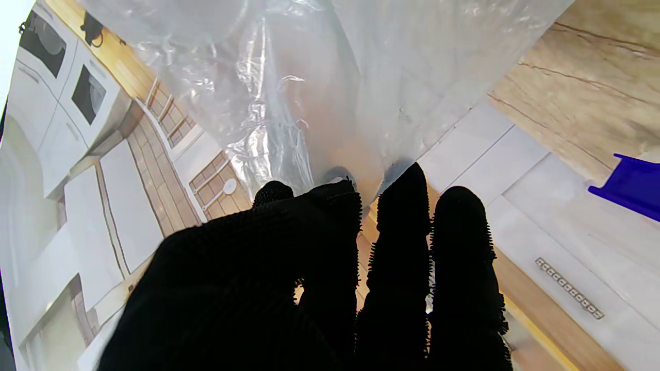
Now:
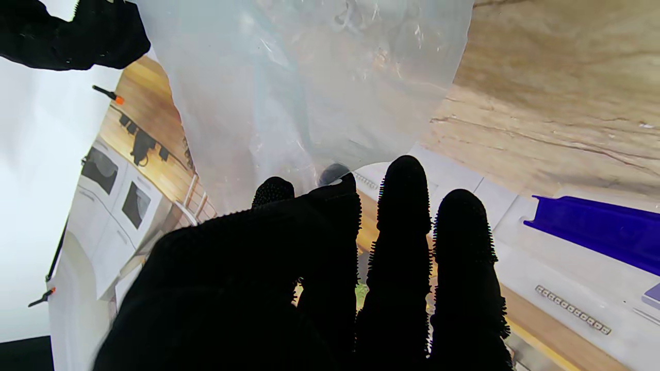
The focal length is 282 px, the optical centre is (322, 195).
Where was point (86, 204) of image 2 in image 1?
[28, 86]
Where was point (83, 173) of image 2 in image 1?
[22, 44]
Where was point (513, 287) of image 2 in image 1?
[512, 256]
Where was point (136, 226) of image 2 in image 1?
[89, 122]
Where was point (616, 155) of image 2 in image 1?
out of view
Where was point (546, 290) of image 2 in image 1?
[547, 264]
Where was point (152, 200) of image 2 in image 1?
[108, 92]
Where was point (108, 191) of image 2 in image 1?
[55, 74]
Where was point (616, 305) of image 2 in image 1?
[620, 292]
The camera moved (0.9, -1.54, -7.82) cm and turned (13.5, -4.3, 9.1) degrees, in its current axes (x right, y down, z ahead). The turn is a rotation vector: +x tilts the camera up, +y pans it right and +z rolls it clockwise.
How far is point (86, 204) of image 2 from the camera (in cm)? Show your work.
Match in image 1: (28, 86)
Lens distortion: too large to triangulate
Estimated depth ~ 105.2 cm
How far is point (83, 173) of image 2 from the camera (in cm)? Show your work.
Match in image 1: (22, 44)
Lens distortion: too large to triangulate
Estimated depth ~ 106.7 cm
